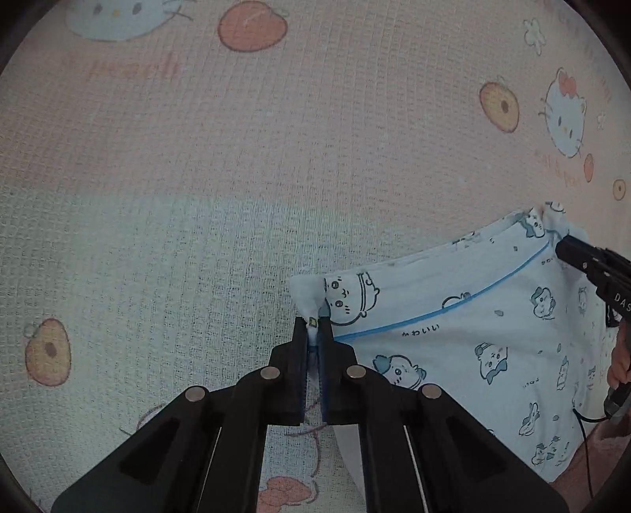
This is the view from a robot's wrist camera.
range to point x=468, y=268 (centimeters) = 13
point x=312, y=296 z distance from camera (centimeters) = 12
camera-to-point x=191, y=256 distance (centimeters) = 13
